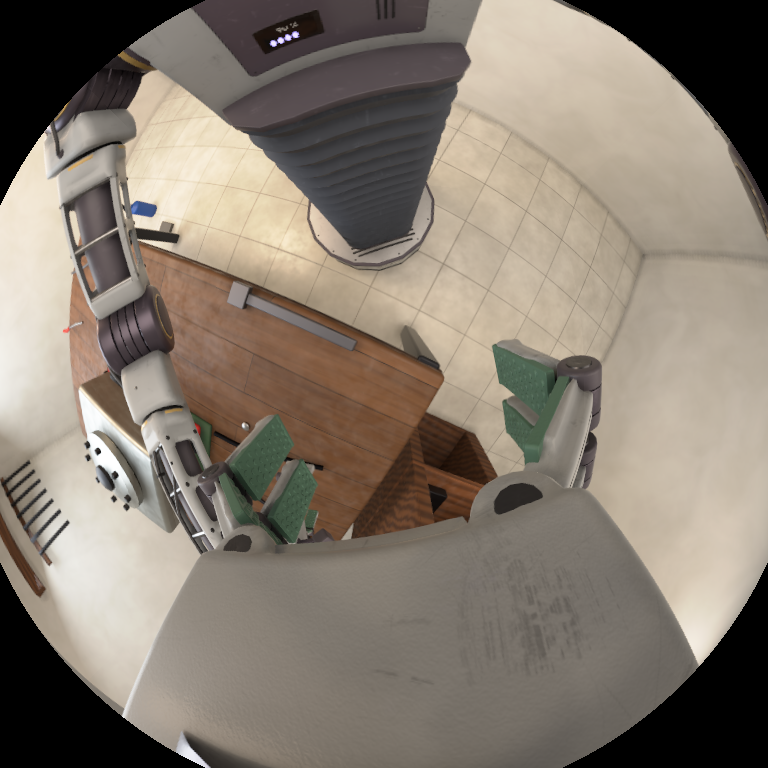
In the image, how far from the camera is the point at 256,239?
1.227 meters

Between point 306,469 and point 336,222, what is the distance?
2.340 feet

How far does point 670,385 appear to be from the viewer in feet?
2.586

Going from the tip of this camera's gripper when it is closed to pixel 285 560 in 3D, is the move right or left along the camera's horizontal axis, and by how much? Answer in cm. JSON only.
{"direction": "left", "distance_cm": 2.2}

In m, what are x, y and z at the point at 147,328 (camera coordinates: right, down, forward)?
(-0.290, -0.068, 0.212)

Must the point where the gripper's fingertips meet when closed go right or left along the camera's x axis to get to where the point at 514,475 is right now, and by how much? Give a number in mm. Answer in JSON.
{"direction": "right", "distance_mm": 17}

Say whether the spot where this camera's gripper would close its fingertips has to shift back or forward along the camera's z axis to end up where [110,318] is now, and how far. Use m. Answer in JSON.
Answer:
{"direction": "forward", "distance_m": 0.051}

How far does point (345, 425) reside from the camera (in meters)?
0.710

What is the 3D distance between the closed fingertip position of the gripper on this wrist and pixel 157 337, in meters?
0.316

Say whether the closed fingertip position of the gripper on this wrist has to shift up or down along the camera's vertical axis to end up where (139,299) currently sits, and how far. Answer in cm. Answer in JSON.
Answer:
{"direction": "up", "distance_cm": 12.6}

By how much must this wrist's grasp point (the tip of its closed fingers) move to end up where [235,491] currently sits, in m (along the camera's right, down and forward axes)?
(-0.054, 0.015, -0.058)

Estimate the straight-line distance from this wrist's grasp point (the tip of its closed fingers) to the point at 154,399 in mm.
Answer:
299

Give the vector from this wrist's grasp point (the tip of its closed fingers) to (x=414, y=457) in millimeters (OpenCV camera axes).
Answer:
(120, 282, 890)

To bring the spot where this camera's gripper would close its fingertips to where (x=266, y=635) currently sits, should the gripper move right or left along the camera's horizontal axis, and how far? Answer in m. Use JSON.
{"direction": "left", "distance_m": 0.022}

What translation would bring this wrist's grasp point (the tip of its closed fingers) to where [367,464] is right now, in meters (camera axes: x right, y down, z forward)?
(-0.056, 0.226, 0.627)

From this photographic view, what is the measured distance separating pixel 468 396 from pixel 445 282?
2.301 feet

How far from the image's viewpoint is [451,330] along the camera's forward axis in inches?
55.00

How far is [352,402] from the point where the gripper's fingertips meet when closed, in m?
0.566

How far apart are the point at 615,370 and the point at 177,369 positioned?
2395 millimetres

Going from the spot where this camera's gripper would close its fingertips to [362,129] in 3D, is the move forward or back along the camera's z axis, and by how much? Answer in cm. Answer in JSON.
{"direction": "forward", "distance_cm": 9.3}
